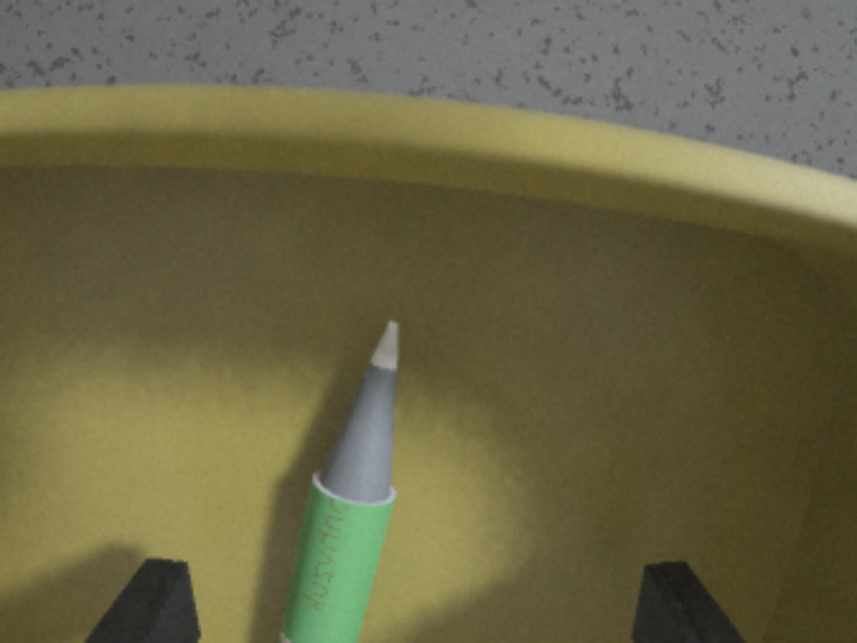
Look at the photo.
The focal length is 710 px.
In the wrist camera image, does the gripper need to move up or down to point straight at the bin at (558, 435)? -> up
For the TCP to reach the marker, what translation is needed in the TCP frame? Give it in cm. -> left: 1.4 cm, up: 0.3 cm, forward: 0.3 cm
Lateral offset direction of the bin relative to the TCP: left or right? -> right
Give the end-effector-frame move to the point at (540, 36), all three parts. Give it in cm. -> right: 2.2 cm, up: 9.4 cm, forward: 2.5 cm
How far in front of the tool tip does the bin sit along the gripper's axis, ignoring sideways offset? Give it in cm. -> around 1.9 cm
